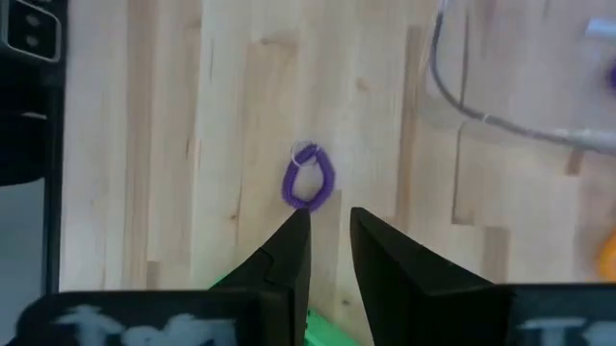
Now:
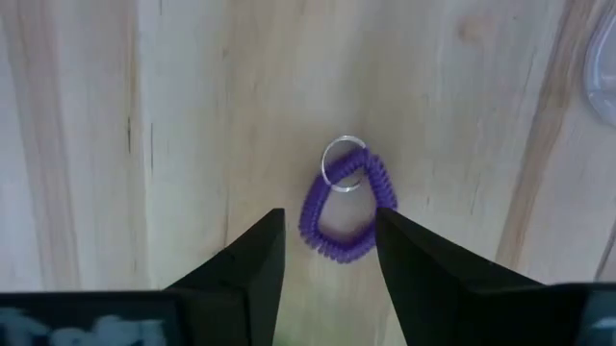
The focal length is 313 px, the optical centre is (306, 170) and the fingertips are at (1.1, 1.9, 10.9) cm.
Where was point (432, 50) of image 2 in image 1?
[346, 94]
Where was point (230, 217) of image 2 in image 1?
[242, 193]
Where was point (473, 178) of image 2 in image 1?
[375, 161]
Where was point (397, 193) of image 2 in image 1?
[334, 169]
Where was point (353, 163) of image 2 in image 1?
[309, 152]
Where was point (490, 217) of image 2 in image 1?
[388, 183]
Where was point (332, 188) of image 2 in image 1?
[298, 167]
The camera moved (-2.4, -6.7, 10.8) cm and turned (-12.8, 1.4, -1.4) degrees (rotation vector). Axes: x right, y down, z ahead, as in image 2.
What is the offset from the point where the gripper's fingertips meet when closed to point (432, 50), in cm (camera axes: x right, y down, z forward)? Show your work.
Same point in image 1: (346, 94)
Lens distortion: small
Corrected for the turn = (346, 94) rotated by (12.8, -1.4, 1.4) degrees = (344, 16)
Shift in x = 344 - 432 = -88 px
Pixels from centre = 344 - 306 = 38 px
Depth = (focal length * move right - pixels from centre * move ahead) / shift = (313 * (-2.4) - 38 * 10.8) / (-88) = (-751.2 - 410.4) / (-88) = -1161.6 / (-88) = 13.2 cm
Right of the camera = (x - centre x) * depth / focal length = (432 - 306) * 13.2 / 313 = 5.3 cm
Down from the camera = (y - centre y) * depth / focal length = (50 - 170) * 13.2 / 313 = -5.1 cm
Offset = (right, down, depth) - fingertips = (5.3, -5.1, 13.2) - (1.1, 1.9, 10.9) = (4.2, -7.0, 2.3) cm
Is that point where the fingertips would close? no
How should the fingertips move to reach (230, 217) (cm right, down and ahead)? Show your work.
Same point in image 1: (242, 193)
Lens distortion: small
Corrected for the turn = (242, 193) rotated by (12.8, -1.4, 1.4) degrees = (234, 121)
Shift in y = 121 - 217 = -96 px
Pixels from centre = 121 - 170 = -49 px
Depth = (focal length * move down - pixels from centre * move ahead) / shift = (313 * (-6.7) - (-49) * 10.8) / (-96) = (-2097.1 - (-529.2)) / (-96) = -1567.9 / (-96) = 16.3 cm
Right of the camera = (x - centre x) * depth / focal length = (230 - 306) * 16.3 / 313 = -4.0 cm
Down from the camera = (y - centre y) * depth / focal length = (217 - 170) * 16.3 / 313 = 2.4 cm
Offset = (right, down, depth) - fingertips = (-4.0, 2.4, 16.3) - (1.1, 1.9, 10.9) = (-5.1, 0.5, 5.4) cm
Is that point where the fingertips would close? no
